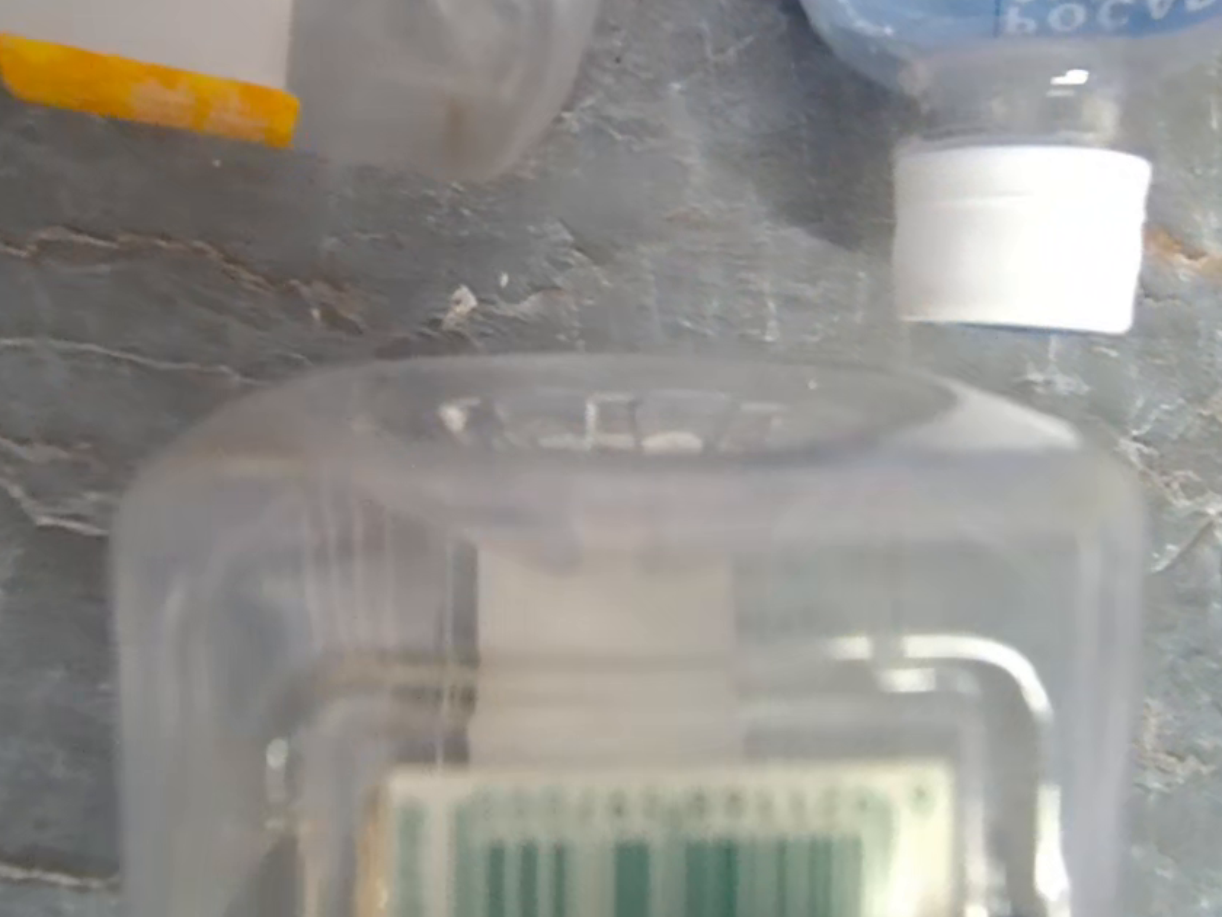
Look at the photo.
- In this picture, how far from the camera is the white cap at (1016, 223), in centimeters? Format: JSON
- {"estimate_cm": 12.0}
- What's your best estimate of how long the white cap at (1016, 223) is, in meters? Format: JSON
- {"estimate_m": 0.029}
